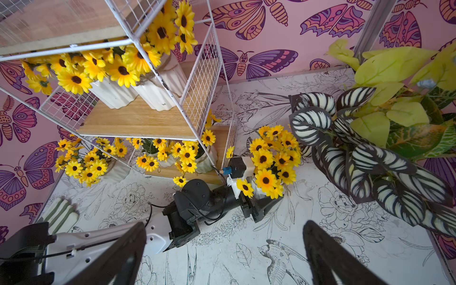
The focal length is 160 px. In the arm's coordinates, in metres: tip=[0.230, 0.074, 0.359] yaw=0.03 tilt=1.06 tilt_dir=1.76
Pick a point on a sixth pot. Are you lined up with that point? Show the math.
Sixth pot: at (270, 170)
Spot straight below the gripper: (263, 245)
Gap right in the picture: about 0.035 m
Gap up in the picture: about 0.105 m
Picture right, in the arm's axes = (cos(yaw), sin(yaw)) = (cos(0.03), sin(0.03)) = (1.000, 0.030)
Picture up, in the arm's axes = (-sin(yaw), cos(yaw)) = (-0.030, 1.000)
Move = gap right * picture right + gap up * picture up = 0.035 * (1.000, 0.030) + 0.105 * (-0.030, 1.000) = (0.032, 0.106) m
Target = tip + move = (0.230, 0.074) + (0.032, 0.106) = (0.262, 0.180) m
Length of the move = sqrt(0.032^2 + 0.106^2) = 0.111 m
Lined up (within 0.02 m)? 0.111 >= 0.02, so no
